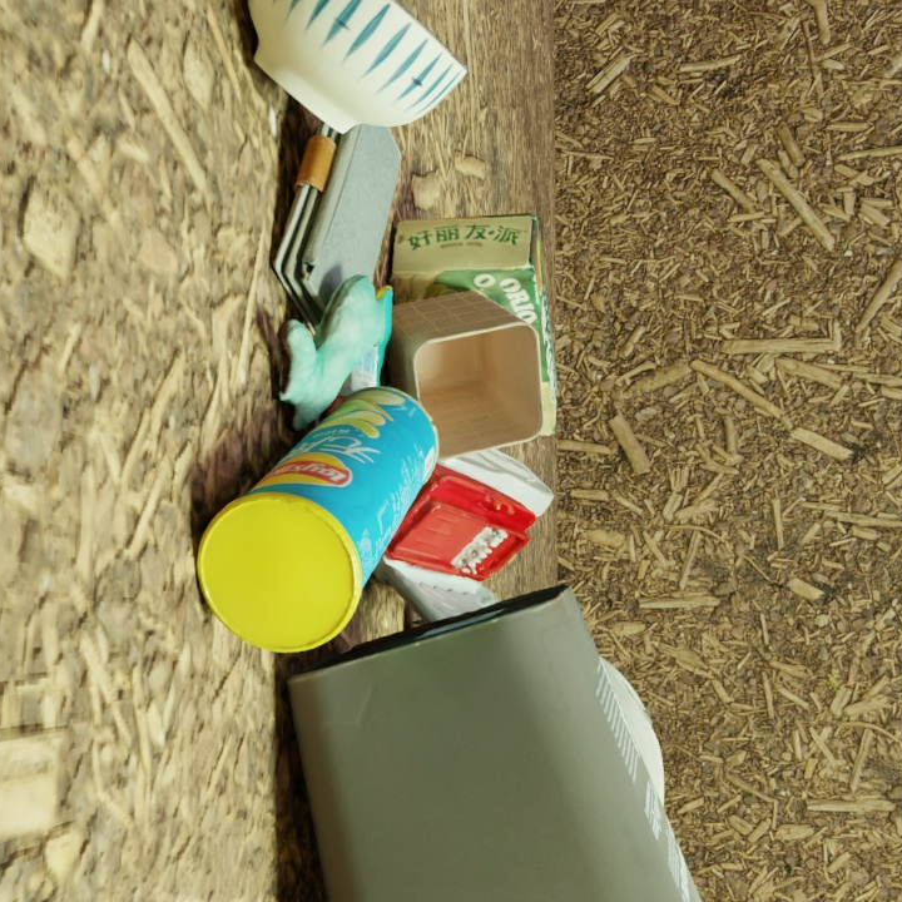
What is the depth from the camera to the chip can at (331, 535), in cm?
57.6
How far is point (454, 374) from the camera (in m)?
0.788
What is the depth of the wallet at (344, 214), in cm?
65.2
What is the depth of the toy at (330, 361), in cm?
61.2
